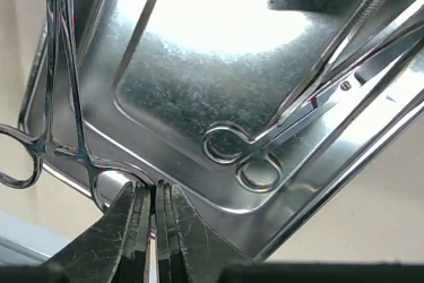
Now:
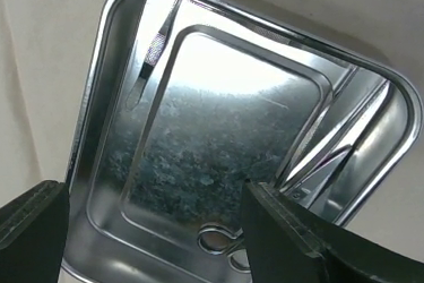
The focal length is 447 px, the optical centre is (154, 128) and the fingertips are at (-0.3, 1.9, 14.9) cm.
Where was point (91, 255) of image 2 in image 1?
[66, 145]
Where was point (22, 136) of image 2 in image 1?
out of view
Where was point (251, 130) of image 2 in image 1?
out of view
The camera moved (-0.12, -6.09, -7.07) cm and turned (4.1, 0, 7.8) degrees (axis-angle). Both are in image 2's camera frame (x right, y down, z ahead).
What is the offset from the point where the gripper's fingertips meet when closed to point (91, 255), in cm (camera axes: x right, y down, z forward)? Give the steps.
Match in image 1: (66, 145)
Lens distortion: small
With the camera's turn undone = (66, 145) rotated by (-4.1, 0, -7.8) degrees = (71, 189)
Parallax in y = 189 − 255 = -66 px
Pixels from centre = 189 − 128 = 61 px
Depth = (focal length × move down − pixels from centre × move ahead) / parallax = (447 × (-6.09) − 61 × (-7.07)) / (-66) = (-2722.23 − (-431.27)) / (-66) = -2290.96 / (-66) = 34.7 cm
Right of the camera = (x − centre x) × depth / focal length = (91 − 154) × 34.7 / 447 = -4.9 cm
Down from the camera = (y − centre y) × depth / focal length = (255 − 128) × 34.7 / 447 = 9.9 cm
Offset = (right, down, depth) − fingertips = (-4.9, 9.9, 34.7) − (-0.3, 1.9, 14.9) = (-4.6, 8.0, 19.8) cm
Between the fingers? no
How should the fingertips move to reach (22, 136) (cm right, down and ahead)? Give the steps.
Match in image 1: out of view, so can't triangulate
Estimated depth ≈ 34.0 cm
Right of the camera = (x − centre x) × depth / focal length = (22 − 154) × 34.0 / 447 = -10.0 cm
Down from the camera = (y − centre y) × depth / focal length = (136 − 128) × 34.0 / 447 = 0.6 cm
Offset = (right, down, depth) − fingertips = (-10.0, 0.6, 34.0) − (-0.3, 1.9, 14.9) = (-9.7, -1.3, 19.1) cm
Between the fingers? no
